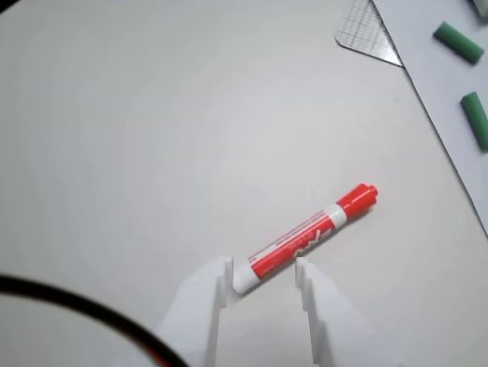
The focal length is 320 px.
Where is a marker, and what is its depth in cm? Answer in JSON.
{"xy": [324, 222], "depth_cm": 22.3}
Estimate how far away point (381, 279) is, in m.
0.235
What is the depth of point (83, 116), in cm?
24.6
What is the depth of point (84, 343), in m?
0.235
